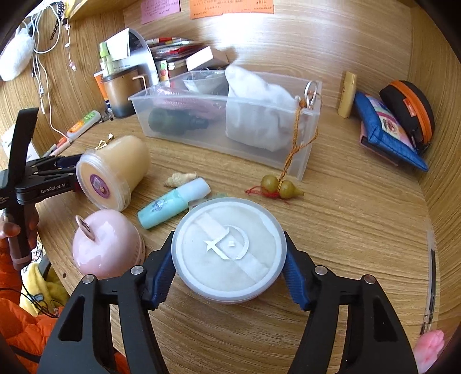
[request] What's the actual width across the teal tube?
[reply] 2.2cm
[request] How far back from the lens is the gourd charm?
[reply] 15.6cm
